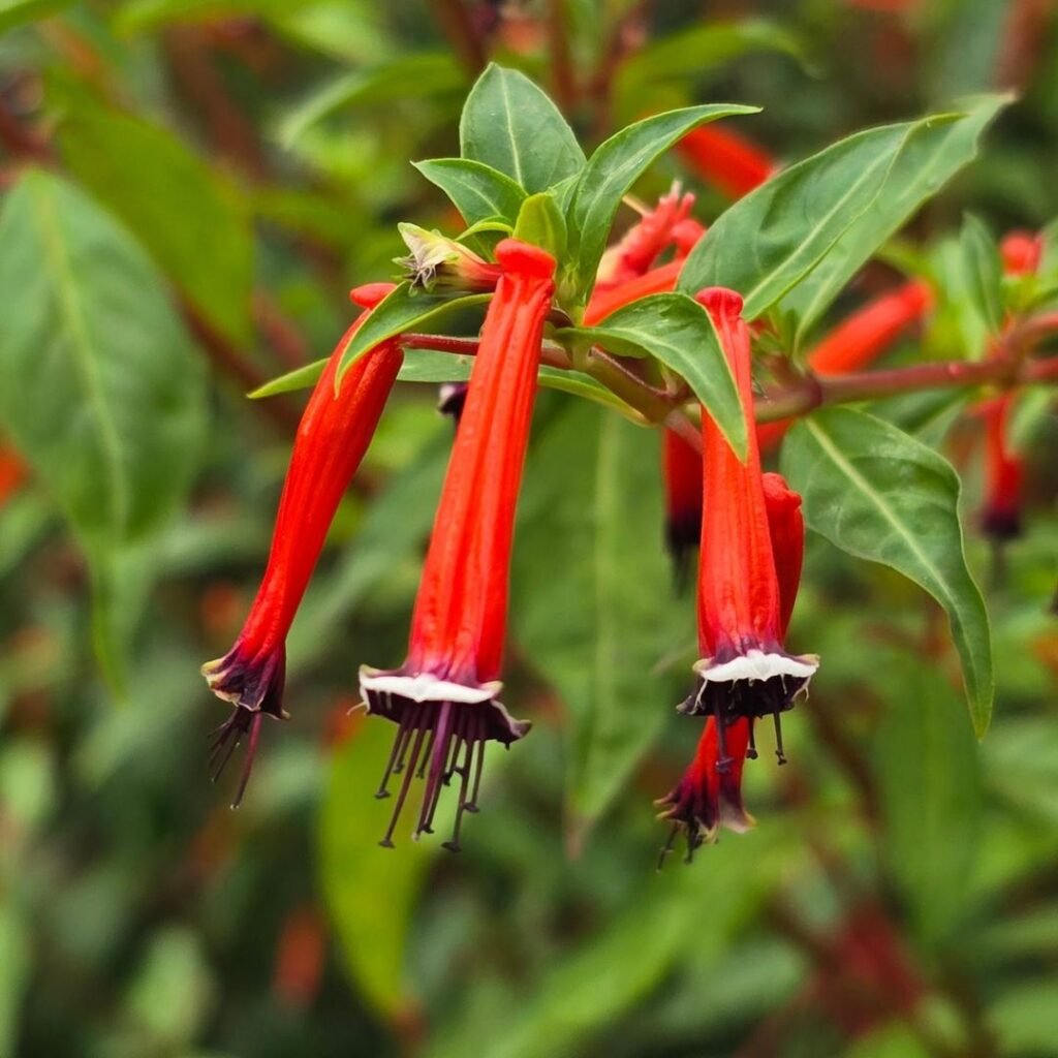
object length the flower tube at pixel x=470, y=565	3cm.
3D dist the green leaf at pixel x=597, y=597 to the protruding stamen at pixel x=404, y=786	6cm.
camera-to-flower tube at pixel x=470, y=565 distance	11cm.
